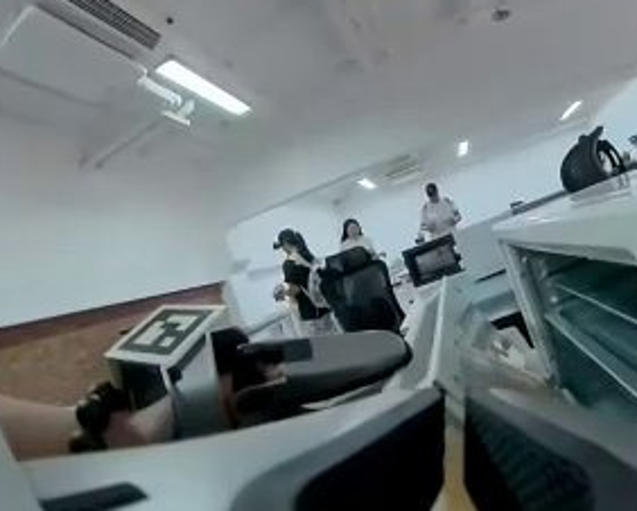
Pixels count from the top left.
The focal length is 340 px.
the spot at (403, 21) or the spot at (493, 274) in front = the spot at (493, 274)
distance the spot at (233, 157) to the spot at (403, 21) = 2.68 meters
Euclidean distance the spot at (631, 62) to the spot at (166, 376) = 5.02 meters
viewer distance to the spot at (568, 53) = 2.84 meters
